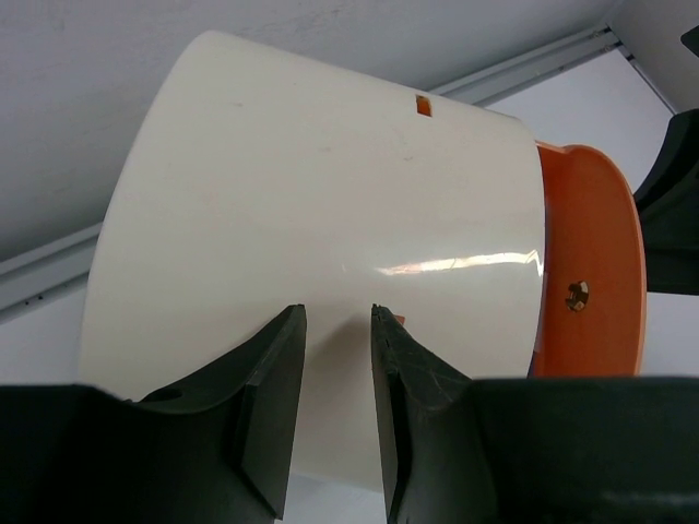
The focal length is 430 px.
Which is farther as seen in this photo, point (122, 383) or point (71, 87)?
point (71, 87)

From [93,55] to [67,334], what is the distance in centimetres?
21.7

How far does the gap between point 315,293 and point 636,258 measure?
0.423ft

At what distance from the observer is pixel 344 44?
1.332ft

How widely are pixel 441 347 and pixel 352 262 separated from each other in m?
0.046

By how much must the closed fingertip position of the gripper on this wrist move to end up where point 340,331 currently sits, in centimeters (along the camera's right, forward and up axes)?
(0.2, 0.5, -0.6)

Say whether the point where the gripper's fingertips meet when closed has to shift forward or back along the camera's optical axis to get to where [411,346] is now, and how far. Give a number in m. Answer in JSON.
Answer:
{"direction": "back", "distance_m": 0.045}

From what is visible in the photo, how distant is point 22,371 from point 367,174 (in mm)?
333

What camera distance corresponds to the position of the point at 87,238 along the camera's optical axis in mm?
390

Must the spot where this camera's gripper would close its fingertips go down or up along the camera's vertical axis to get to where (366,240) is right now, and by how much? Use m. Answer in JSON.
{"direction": "up", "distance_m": 0.027}

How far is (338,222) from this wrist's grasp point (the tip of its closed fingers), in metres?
0.035

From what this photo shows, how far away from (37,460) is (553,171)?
0.750 feet

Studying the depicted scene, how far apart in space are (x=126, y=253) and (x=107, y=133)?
243 mm

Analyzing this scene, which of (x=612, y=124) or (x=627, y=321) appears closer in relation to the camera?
(x=627, y=321)

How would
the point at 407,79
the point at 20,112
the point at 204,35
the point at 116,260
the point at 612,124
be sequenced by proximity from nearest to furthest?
the point at 116,260 → the point at 204,35 → the point at 20,112 → the point at 407,79 → the point at 612,124

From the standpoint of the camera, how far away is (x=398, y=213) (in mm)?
164

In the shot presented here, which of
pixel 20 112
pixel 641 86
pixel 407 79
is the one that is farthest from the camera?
pixel 641 86

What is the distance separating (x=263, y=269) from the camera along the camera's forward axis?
15.1cm

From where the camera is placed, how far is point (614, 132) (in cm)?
58.6

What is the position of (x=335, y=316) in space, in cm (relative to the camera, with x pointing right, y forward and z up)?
(-0.6, 15.3, -1.9)

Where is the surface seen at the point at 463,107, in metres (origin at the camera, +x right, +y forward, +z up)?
(0.055, 0.211, 0.077)

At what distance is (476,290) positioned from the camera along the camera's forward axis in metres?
0.162

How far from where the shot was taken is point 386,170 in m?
0.170

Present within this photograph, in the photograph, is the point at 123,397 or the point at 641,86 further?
the point at 641,86

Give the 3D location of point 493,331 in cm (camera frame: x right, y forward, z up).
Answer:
(5.3, 16.2, -2.6)

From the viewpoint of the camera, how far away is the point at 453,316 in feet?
0.524

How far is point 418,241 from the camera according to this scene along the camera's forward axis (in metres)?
0.162
